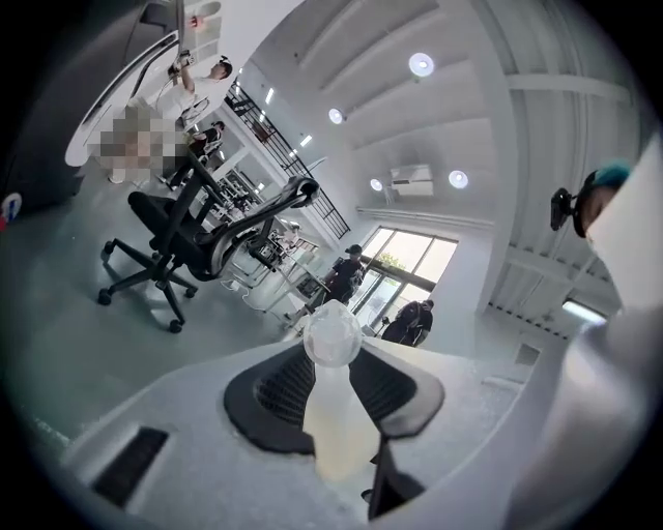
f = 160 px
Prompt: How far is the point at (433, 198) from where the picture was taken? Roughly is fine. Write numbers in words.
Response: five hundred seven centimetres

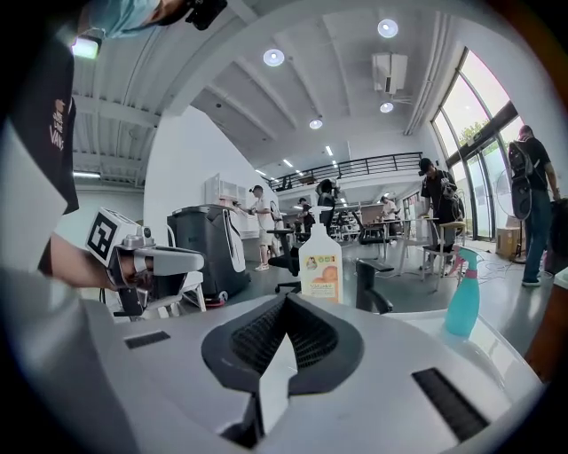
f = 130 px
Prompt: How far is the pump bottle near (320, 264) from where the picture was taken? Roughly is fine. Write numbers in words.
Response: twenty-nine centimetres

